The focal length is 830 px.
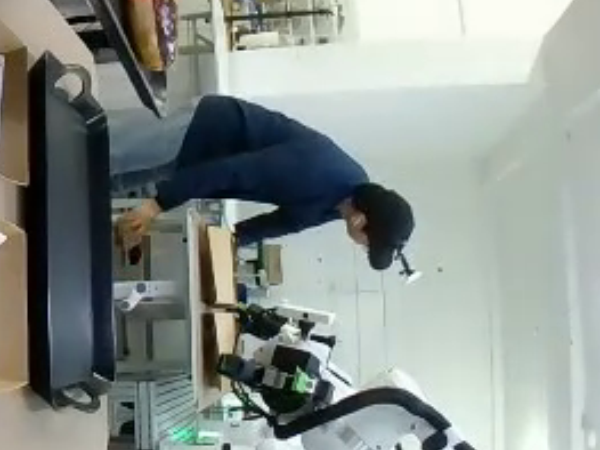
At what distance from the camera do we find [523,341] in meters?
4.79

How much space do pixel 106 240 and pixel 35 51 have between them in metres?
0.29

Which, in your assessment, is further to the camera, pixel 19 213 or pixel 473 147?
pixel 473 147

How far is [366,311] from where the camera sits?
16.111 feet

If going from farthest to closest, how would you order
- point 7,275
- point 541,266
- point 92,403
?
point 541,266 > point 92,403 > point 7,275

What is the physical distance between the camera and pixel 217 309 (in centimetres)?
245.3

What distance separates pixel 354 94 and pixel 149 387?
2.73 metres

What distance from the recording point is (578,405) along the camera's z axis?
401.9 cm

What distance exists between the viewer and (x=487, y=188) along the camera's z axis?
5104 millimetres

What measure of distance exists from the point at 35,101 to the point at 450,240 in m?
4.35

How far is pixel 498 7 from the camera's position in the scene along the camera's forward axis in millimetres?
4829

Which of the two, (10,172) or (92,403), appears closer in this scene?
(10,172)

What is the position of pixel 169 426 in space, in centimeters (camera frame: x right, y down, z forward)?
(-43.7, 69.0, 276.3)

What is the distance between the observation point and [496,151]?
5131mm

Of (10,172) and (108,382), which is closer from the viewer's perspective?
(10,172)

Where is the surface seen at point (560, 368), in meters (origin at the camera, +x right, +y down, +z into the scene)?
(1.440, 0.744, 4.349)

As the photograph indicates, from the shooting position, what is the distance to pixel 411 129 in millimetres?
5077

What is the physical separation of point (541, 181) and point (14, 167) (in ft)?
14.20

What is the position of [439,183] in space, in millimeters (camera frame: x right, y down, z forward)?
(866, -259, 5090)

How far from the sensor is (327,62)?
4868 millimetres

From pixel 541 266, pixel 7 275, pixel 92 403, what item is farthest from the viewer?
pixel 541 266

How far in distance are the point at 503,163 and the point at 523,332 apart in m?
1.03

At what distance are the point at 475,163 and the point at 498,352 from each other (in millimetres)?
1165
